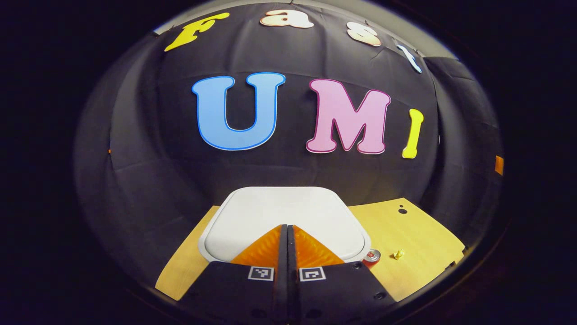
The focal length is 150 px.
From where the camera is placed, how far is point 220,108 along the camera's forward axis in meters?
0.418

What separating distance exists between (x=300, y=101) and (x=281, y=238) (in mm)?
466

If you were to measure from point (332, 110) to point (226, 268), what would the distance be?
53.5cm

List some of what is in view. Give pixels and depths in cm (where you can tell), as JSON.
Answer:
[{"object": "garbage bin", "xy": [284, 216], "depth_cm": 20.5}, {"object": "table", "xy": [419, 243]}]

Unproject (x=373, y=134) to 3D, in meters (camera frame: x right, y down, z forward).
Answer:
(0.349, -0.152, 0.505)

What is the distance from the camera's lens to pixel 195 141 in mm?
466

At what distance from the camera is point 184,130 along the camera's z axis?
0.438 metres

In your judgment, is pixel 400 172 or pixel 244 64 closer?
pixel 244 64

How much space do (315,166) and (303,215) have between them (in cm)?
37.0

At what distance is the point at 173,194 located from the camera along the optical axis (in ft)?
1.854

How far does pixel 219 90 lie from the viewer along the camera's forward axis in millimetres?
387

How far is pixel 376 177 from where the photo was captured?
60.3cm

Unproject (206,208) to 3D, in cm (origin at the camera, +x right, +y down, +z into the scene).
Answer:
(-42.5, 24.6, 62.9)

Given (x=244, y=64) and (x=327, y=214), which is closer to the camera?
(x=327, y=214)

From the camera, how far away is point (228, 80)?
37.6 centimetres

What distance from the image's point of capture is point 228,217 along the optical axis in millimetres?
192

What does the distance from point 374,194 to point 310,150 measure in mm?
452

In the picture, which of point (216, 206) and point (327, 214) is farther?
point (216, 206)
